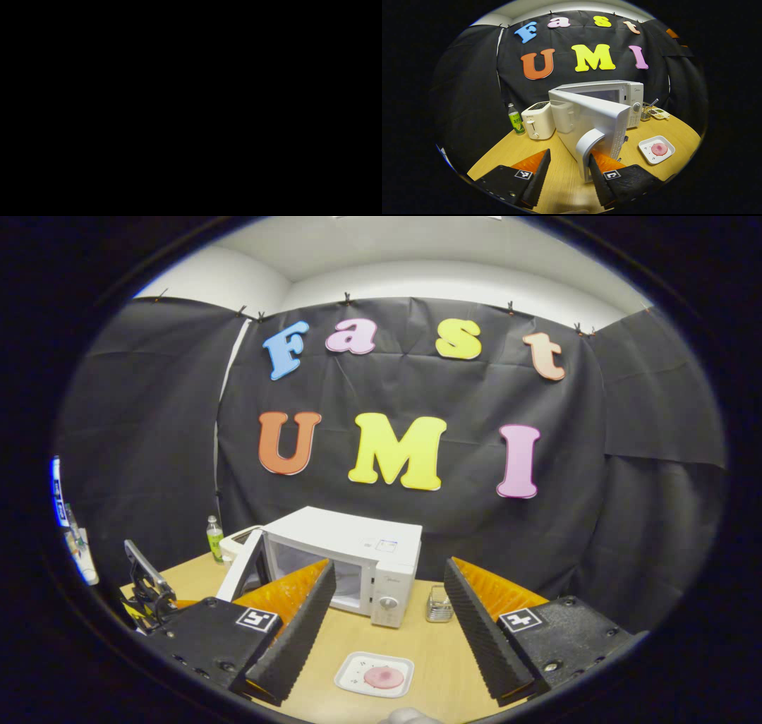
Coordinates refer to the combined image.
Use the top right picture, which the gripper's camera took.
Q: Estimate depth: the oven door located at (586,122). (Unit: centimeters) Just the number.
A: 15.3
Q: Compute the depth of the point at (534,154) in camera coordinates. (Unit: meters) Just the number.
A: 0.321
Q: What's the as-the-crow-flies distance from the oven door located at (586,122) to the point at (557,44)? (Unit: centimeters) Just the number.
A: 80.8
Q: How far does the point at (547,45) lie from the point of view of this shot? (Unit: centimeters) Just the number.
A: 61.2
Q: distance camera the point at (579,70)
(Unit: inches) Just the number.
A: 27.2
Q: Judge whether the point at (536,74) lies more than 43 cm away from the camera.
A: yep
